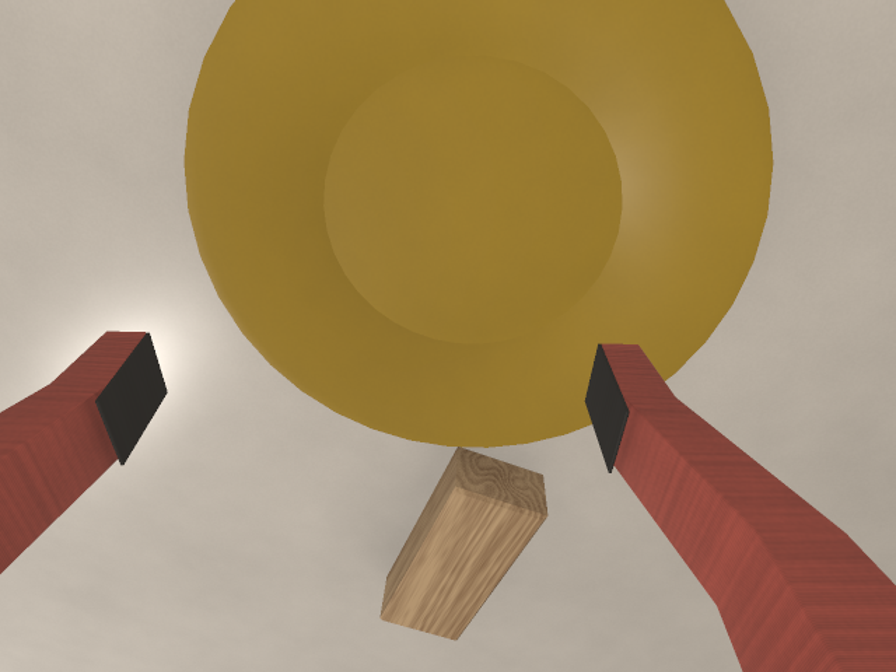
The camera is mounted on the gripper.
I need the approach-axis distance from the fingertips to the block. Answer in millimetres. No need to be exact. Number only.
Answer:
26
Is the gripper pointing at the plate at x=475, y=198 tightly enough, meaning within 13 mm? Write 1 for yes and 0 for no.
Answer:
0
The block is on the left or the right of the end effector?
Answer:
right
Lateral shift needed to align the end effector with pixel x=41, y=349? Answer in millimetres. No need to be exact.
Answer:
left 122
left or right for pixel x=37, y=350
Answer:
left
Which direction, left or right, aligns the end effector with pixel x=21, y=31?
Answer:
left
